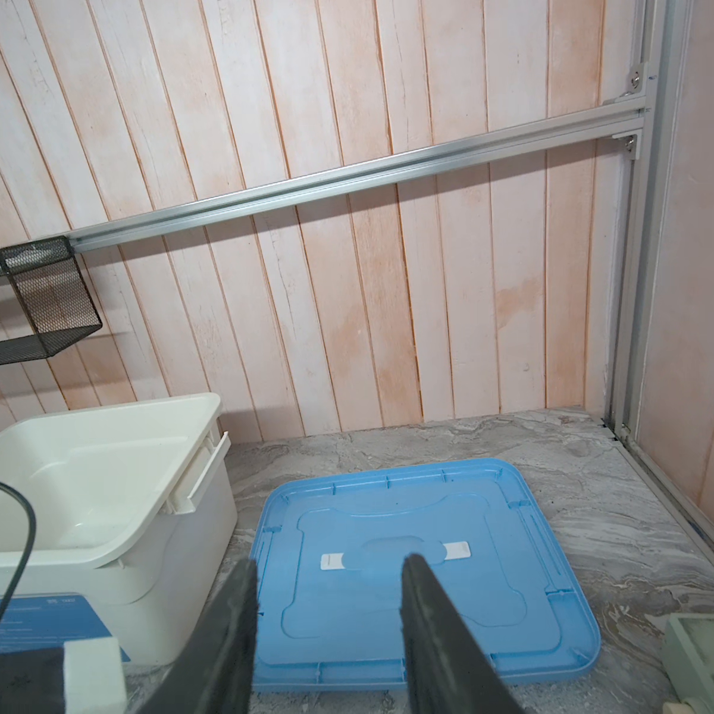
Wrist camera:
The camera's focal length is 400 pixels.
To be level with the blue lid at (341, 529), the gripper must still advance 28.4 cm.
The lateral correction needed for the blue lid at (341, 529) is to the right.
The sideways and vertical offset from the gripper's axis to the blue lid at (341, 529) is 2.1 cm right and 31.9 cm down.
